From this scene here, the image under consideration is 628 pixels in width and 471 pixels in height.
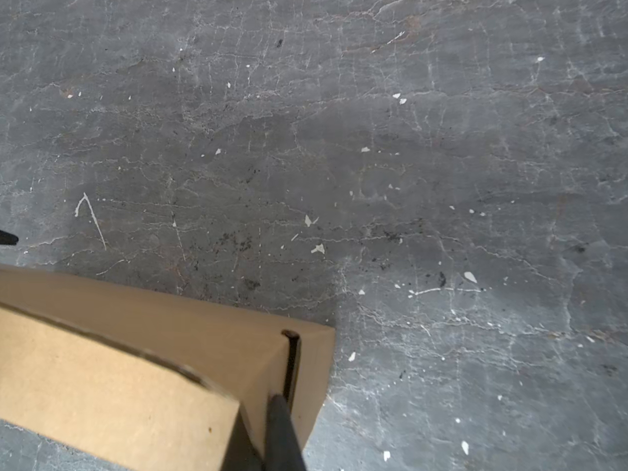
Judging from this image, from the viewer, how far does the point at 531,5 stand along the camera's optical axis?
0.308 metres

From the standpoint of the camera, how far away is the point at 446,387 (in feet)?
0.841

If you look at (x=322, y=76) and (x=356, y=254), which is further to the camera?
(x=322, y=76)

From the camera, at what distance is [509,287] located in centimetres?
26.5

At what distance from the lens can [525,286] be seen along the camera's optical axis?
265mm

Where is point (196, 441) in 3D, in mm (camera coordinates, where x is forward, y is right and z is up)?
(79, -28, -45)

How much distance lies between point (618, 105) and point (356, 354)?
26.3 cm

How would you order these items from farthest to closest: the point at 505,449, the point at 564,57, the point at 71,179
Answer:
the point at 71,179 → the point at 564,57 → the point at 505,449

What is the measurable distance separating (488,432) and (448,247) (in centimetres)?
11.8

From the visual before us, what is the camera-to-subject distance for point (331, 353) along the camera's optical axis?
10.03 inches

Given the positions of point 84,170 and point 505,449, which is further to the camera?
point 84,170

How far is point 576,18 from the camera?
301 millimetres

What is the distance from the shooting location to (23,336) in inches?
3.17

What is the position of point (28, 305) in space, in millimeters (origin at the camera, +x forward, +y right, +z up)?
(86, -81, -19)

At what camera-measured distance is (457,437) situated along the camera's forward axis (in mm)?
250

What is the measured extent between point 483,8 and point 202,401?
0.368 metres

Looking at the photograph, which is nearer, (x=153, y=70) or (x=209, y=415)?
(x=209, y=415)

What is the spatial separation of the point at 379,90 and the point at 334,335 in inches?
7.97

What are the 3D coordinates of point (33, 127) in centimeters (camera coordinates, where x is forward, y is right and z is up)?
(35.2, -33.2, 11.9)

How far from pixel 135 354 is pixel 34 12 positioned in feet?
1.796

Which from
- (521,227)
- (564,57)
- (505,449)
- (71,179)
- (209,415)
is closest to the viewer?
(209,415)

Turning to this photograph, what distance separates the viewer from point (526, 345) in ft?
0.843

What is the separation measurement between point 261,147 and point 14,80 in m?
0.351
